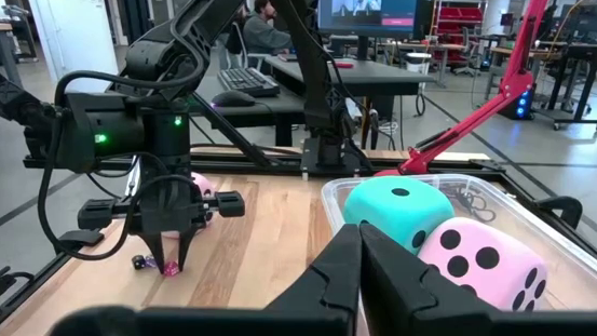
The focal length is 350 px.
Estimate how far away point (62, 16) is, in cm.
336.1
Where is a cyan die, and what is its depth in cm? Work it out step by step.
Location: (393, 202)
Opposite edges: (354, 188), (437, 226)
Apparent size = √((437 - 354)² + (226 - 188)²) = 91 px
Actual size ≈ 8.2 cm
Distance from the camera = focal length · actual size / apparent size = 350 · 8.2 / 91 = 31.5 cm
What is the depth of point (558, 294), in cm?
28.8
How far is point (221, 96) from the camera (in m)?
0.991
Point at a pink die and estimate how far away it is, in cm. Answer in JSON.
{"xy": [482, 258], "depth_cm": 26.2}
